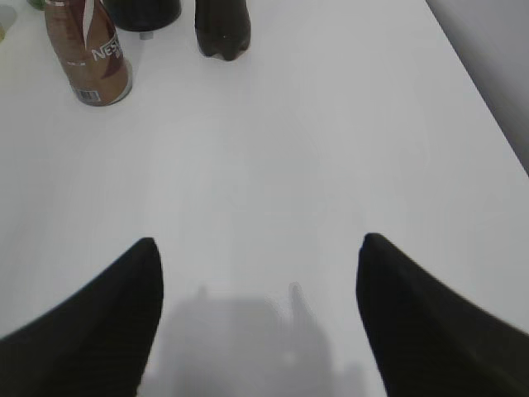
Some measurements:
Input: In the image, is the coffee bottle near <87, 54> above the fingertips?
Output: Yes.
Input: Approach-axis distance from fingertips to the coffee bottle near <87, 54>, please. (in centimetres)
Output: About 26.6 cm.
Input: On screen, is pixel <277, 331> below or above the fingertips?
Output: Below.
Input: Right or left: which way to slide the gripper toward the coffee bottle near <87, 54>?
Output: Left.
